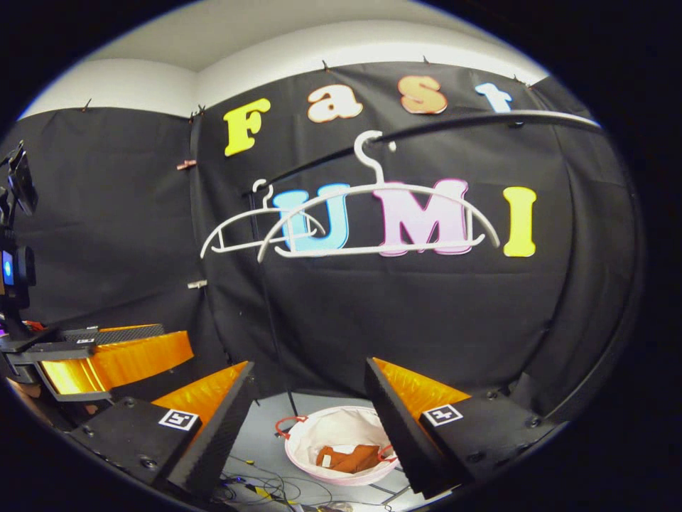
[request] Please tell me the depth of the spot at (317, 141) as seen from the camera. Answer in inches. Round it. Don't use digits.
[reply] Thirty-one inches.
[request] So is the spot at (246, 188) further from the camera than 55 inches, would you say?
[reply] No.
[request] Depth estimate for the spot at (273, 408), please. Answer in inches. Round it. Don't use digits.
[reply] Thirty-seven inches.
[request] Measure the straight-line distance from the spot at (273, 408) to the spot at (317, 141). Answer in inches. Round it. Don't use digits.
[reply] Fifty-nine inches.
[request] I need the depth offset of the spot at (278, 119) relative to the spot at (458, 124), please. Answer in inches. Round it. Don't use digits.
[reply] Twenty-four inches.
[request] ok so the spot at (459, 217) and the spot at (293, 300), which one is further away from the camera in this shot
[reply] The spot at (293, 300).
